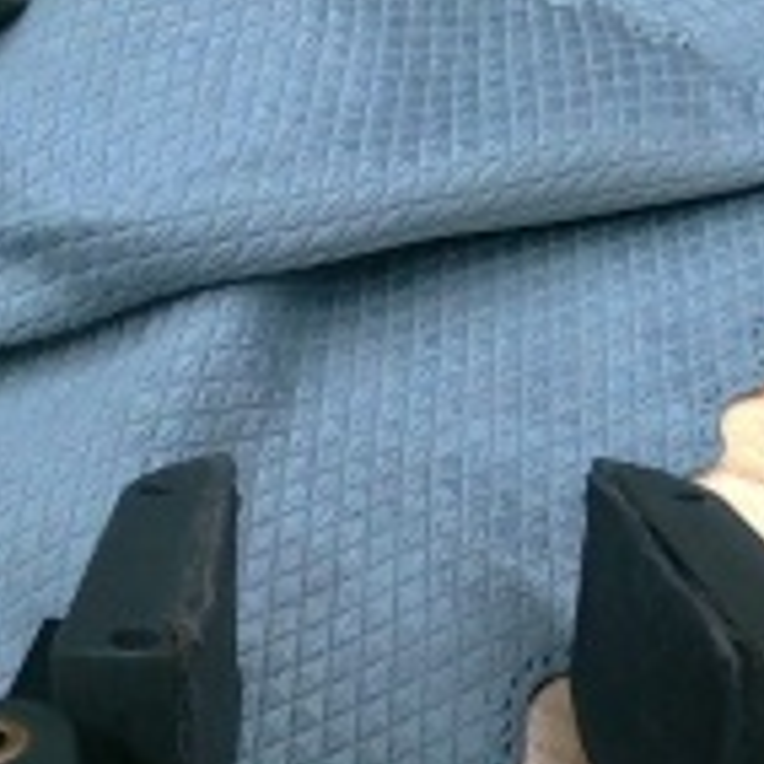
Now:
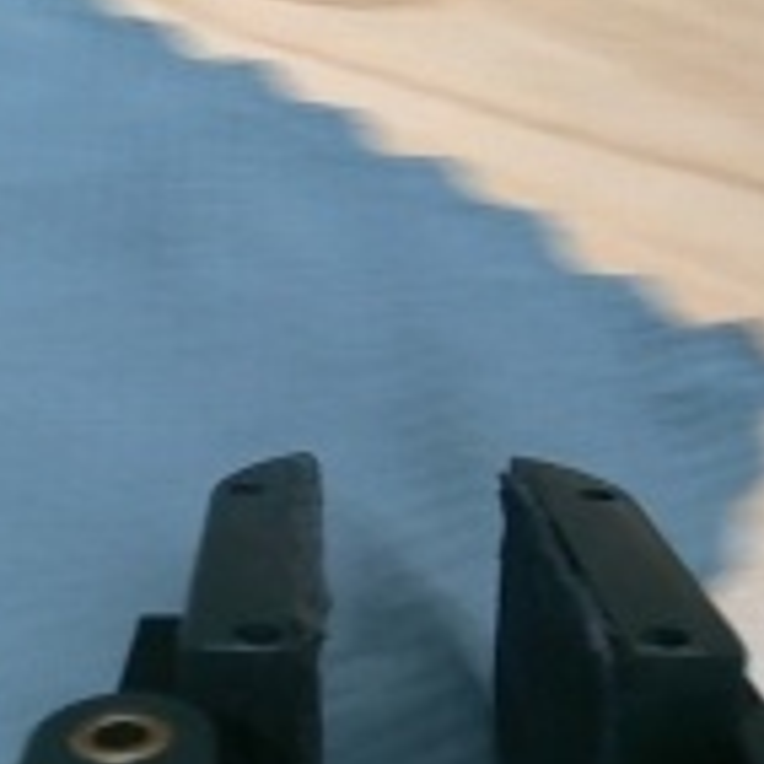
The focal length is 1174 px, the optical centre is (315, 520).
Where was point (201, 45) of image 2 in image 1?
out of view
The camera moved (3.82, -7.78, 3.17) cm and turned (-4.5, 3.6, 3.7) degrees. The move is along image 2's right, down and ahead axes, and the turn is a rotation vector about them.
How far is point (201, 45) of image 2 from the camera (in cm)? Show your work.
In image 1: out of view, so can't triangulate
Depth ≈ 15.2 cm
